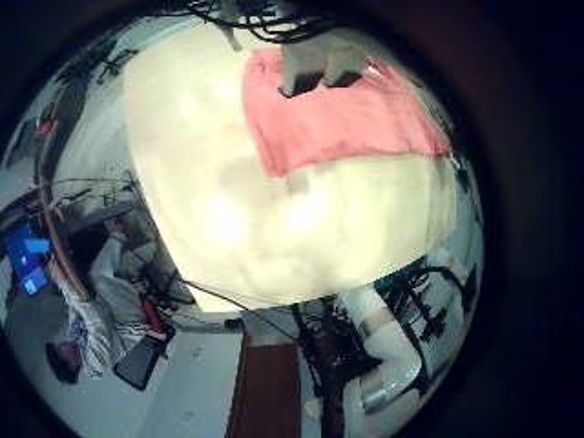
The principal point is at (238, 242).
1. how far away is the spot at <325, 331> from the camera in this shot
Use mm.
approximately 415 mm
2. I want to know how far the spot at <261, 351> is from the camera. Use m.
approximately 1.295 m
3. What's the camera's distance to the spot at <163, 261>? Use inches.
approximately 50.9 in
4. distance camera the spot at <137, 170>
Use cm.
approximately 20.9 cm
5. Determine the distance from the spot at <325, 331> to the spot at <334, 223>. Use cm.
approximately 46.5 cm
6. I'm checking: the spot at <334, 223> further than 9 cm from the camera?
yes
